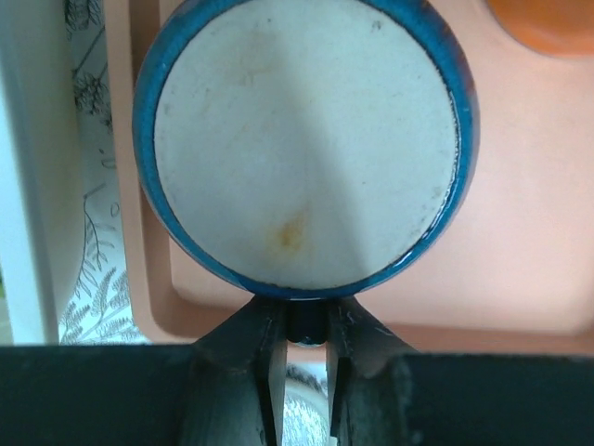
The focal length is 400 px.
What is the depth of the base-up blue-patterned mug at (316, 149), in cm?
8.6
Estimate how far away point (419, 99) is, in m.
0.080
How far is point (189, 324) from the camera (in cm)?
16.5
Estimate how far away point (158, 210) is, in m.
0.090
